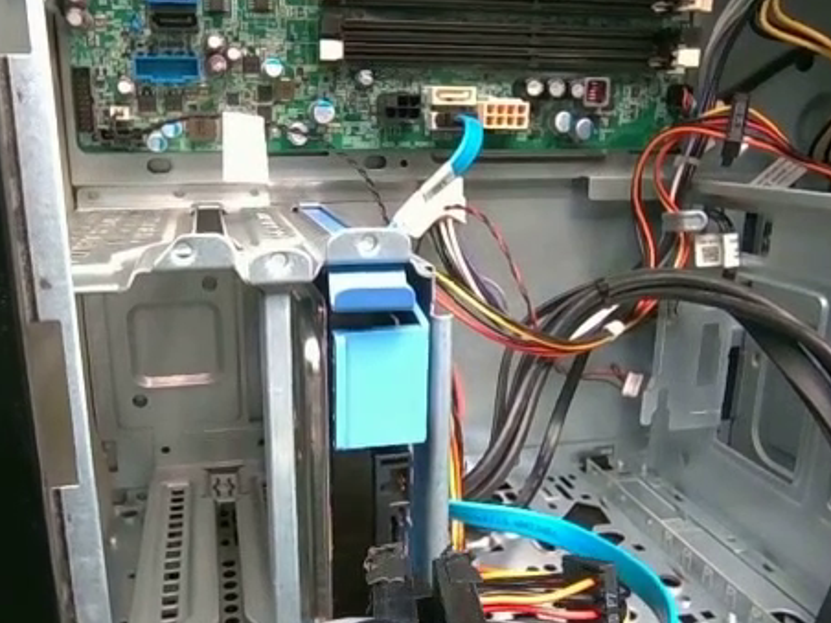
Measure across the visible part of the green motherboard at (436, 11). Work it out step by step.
Actual size ≈ 23.5 cm
Endpoints: (63, 11), (677, 11)
Apparent size = 677 − 63 = 614 px
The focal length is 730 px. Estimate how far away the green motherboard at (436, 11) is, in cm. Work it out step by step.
Depth = focal length × actual size / apparent size = 730 × 23.5 / 614 = 27.9 cm
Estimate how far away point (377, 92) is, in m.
0.282
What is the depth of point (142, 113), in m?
0.266
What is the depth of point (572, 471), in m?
0.358
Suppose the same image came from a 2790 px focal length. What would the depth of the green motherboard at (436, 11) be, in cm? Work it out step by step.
Depth = focal length × actual size / apparent size = 2790 × 23.5 / 614 = 106.8 cm
